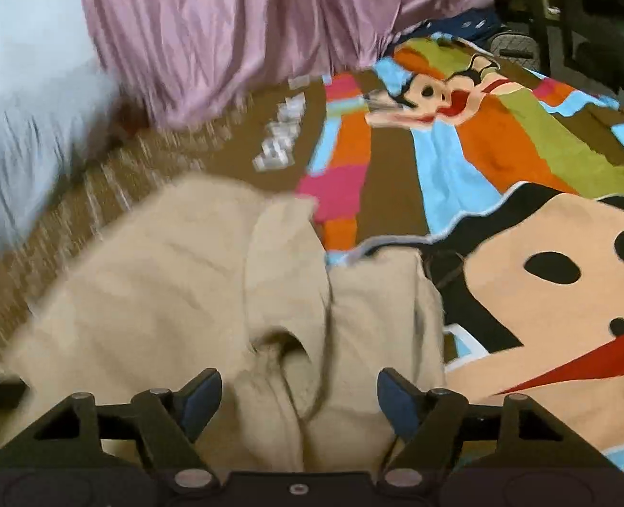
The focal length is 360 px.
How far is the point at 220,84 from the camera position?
103.2 centimetres

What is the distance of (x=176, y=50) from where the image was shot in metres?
1.12

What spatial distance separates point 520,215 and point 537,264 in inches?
2.95

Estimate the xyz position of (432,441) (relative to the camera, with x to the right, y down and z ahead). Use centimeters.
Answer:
(2.5, 3.8, 6.3)

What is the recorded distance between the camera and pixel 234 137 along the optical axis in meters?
0.76

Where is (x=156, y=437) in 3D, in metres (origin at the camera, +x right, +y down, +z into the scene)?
(-0.031, 0.037, 0.060)

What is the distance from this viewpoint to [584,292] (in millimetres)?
168

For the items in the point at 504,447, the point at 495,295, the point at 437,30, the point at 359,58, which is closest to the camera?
the point at 504,447

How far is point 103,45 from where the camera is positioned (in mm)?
1148

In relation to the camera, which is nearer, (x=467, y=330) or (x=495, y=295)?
(x=467, y=330)

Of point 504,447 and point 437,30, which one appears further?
point 437,30

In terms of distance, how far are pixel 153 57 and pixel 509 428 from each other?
1483 millimetres

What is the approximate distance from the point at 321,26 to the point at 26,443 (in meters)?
1.40

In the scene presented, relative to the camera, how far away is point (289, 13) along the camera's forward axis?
43.34 inches

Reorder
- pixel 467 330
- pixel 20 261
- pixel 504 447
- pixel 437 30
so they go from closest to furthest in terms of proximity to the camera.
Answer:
pixel 504 447
pixel 467 330
pixel 20 261
pixel 437 30

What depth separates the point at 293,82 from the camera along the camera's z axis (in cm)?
107.8

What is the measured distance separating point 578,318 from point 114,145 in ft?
4.62

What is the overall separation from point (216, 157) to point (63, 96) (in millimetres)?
737

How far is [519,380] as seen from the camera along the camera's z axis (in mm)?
141

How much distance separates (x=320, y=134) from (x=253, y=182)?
183mm

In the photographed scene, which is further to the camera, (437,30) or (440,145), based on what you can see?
(437,30)

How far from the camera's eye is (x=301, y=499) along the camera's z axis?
4.7 centimetres

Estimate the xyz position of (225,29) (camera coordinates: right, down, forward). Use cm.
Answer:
(-27.1, -74.3, 98.4)
